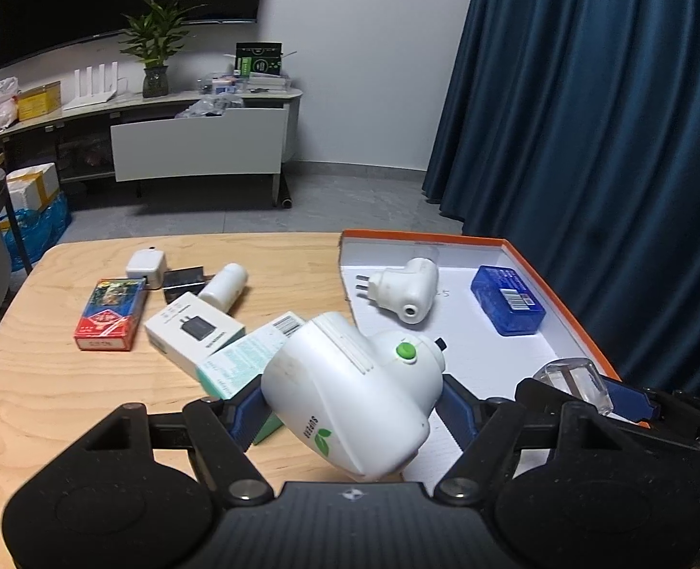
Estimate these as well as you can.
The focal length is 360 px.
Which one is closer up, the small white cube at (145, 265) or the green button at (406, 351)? the green button
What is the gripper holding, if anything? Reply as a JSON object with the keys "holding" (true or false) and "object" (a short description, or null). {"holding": true, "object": "white plastic device with a green button and a green leaf logo"}
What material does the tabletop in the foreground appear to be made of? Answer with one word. Wood
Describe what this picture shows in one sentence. A black gripper holds a white plastic device above a table with small boxes and other items, beside a white tray with an orange rim, in a room with dark blue curtains and a desk in the background.
